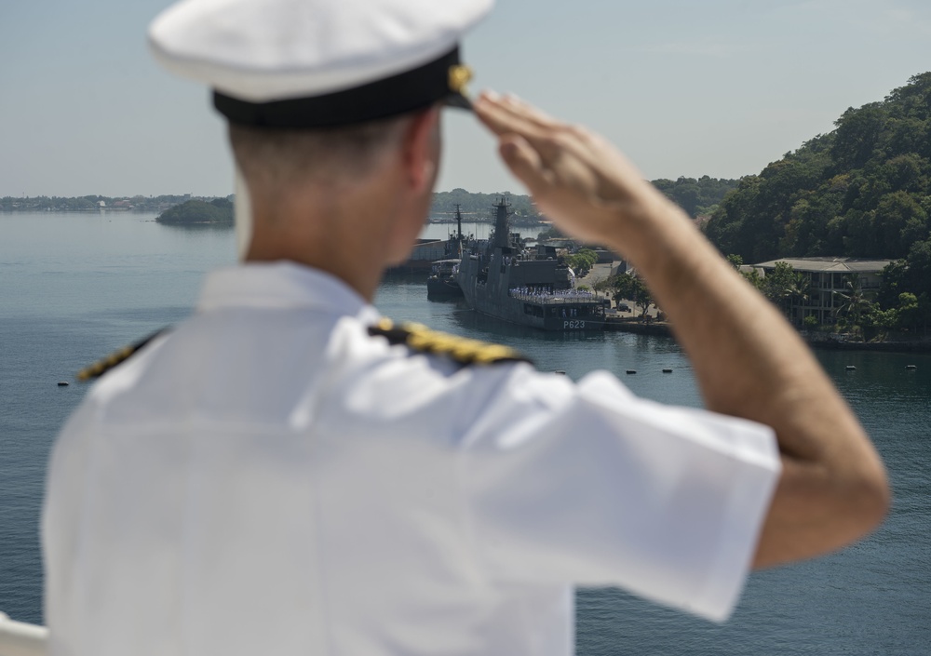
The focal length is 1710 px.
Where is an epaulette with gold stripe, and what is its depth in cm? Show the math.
Location: (445, 343)
Edge pixels: (369, 327), (532, 362)
Size in the image = √((532 − 369)² + (362 − 327)²) = 167 px
Physical size ≈ 13.6 cm
Distance from the camera = focal length × physical size ÷ size in the image = 1710 × 13.6 ÷ 167 = 139.3 cm
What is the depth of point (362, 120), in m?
1.355
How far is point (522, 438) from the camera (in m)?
1.266
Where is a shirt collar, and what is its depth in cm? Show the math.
Location: (281, 289)
Edge pixels: (205, 282), (376, 310)
Size in the image = √((376 − 205)² + (310 − 282)²) = 173 px
Physical size ≈ 14.1 cm
Distance from the camera = focal length × physical size ÷ size in the image = 1710 × 14.1 ÷ 173 = 139.4 cm
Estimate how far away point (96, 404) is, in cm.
143.1
